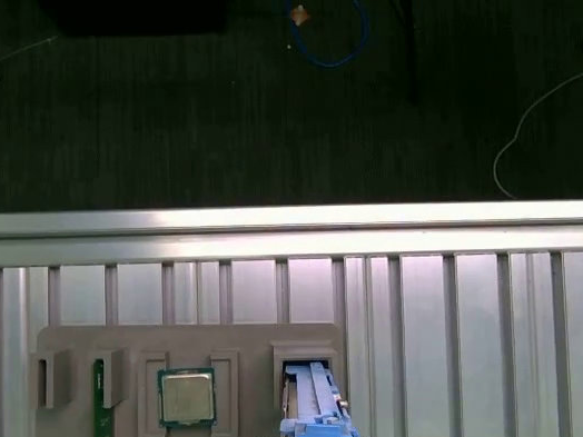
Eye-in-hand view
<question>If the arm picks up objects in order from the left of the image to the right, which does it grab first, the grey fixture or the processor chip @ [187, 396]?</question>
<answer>the grey fixture</answer>
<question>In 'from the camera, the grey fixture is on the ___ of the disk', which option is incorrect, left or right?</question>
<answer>right</answer>
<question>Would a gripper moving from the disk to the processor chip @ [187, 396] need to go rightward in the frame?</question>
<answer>no</answer>
